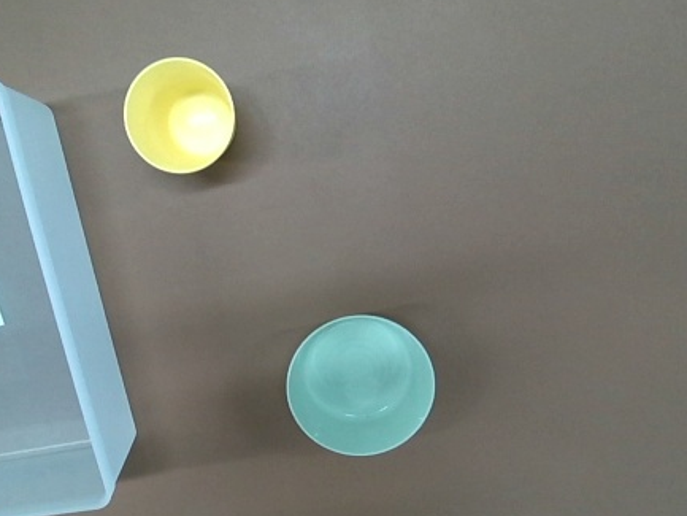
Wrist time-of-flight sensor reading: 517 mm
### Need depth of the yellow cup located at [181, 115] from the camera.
19.5 in

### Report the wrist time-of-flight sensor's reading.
517 mm

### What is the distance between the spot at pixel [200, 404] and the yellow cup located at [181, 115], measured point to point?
9.8 in

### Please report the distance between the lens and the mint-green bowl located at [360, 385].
21.1 in

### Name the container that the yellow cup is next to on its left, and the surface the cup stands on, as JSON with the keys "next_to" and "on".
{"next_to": "translucent plastic bin", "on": "brown-grey surface"}

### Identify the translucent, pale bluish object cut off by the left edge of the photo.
It is a plastic bin or storage box.

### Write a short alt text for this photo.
Top-down view of a yellow cup, a mint-green bowl and part of a translucent plastic bin on a plain brown-grey surface.

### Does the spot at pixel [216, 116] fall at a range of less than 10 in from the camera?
No

